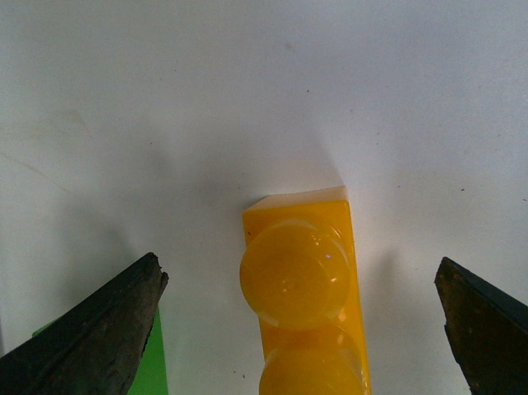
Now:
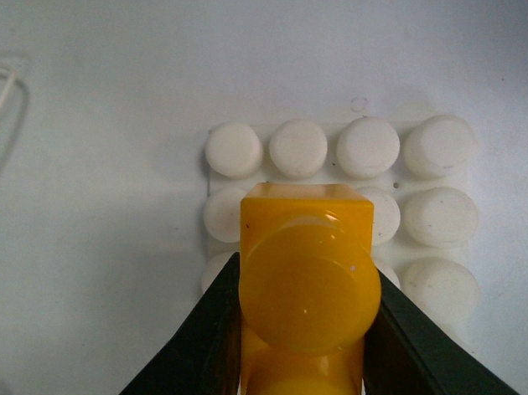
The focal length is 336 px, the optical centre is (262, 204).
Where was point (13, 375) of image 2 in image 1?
out of view
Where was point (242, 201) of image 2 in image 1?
moved
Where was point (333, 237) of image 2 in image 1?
moved
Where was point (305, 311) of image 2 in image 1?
moved
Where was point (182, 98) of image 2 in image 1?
out of view
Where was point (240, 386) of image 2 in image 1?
moved
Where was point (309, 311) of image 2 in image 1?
moved
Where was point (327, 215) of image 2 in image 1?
moved
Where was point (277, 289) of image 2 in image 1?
moved
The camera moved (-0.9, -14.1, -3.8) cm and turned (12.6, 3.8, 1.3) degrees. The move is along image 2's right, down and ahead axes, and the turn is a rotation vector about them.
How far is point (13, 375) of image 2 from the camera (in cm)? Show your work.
Same point in image 1: out of view, so can't triangulate
Estimated depth ≈ 19.8 cm
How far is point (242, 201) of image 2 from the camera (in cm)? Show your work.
Same point in image 1: it moved, so can't triangulate
Estimated depth ≈ 7.9 cm
